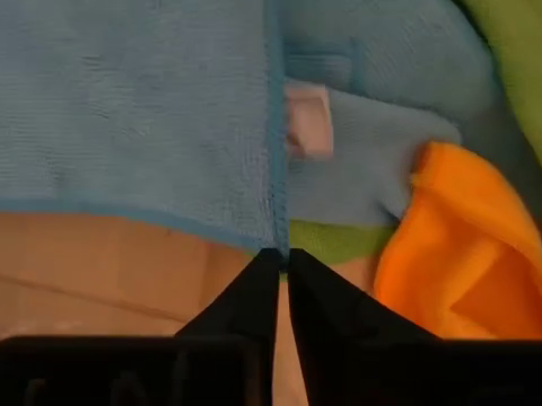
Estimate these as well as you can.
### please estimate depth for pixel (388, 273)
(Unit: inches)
Roughly 7.5 in.

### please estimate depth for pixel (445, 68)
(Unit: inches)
Roughly 5.8 in.

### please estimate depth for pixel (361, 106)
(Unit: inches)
Roughly 5.7 in.

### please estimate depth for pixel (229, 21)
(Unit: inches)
Roughly 5.1 in.

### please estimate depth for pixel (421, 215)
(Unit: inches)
Roughly 6.8 in.

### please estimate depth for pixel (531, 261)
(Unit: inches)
Roughly 6.6 in.

